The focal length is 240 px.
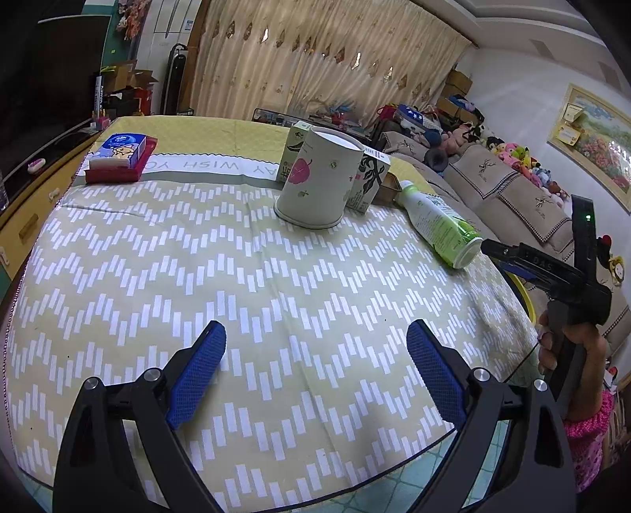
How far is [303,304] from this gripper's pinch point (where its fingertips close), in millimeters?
36

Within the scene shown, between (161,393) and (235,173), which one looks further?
(235,173)

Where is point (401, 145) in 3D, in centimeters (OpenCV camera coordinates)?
(79.3, -105.2, 194.3)

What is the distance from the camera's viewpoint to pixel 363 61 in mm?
2019

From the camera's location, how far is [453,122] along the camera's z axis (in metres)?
2.024

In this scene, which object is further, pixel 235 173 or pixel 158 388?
pixel 235 173

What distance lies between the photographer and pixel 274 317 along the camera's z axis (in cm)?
15.1

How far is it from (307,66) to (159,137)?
269.6cm

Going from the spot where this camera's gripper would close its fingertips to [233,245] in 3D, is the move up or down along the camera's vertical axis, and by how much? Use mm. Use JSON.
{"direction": "up", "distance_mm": 46}

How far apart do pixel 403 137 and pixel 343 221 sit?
7.276ft

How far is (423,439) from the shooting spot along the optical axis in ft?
0.380

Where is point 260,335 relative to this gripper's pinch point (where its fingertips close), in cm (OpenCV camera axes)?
(-3.2, 1.0, 0.9)

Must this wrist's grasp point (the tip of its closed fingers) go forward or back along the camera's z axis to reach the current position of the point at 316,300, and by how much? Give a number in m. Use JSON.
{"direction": "forward", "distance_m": 0.042}

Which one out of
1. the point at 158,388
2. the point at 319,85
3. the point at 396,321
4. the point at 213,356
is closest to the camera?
the point at 158,388

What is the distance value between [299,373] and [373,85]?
306.2cm

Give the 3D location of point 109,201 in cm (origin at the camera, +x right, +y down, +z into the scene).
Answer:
(-19.2, -5.5, 16.3)

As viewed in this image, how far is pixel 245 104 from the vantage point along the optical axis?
2.257 meters

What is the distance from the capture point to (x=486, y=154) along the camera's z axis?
5.425 feet

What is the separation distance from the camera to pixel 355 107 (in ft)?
8.091

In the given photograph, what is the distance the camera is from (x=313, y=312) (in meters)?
0.164

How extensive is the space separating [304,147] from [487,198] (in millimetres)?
1998

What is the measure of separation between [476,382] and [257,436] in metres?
0.102

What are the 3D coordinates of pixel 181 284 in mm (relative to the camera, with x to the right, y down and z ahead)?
(-87, 16, 142)

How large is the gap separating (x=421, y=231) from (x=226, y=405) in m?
0.291

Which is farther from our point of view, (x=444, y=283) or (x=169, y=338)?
(x=444, y=283)

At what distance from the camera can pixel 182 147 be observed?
0.267 m

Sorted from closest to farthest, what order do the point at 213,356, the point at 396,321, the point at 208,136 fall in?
1. the point at 213,356
2. the point at 396,321
3. the point at 208,136
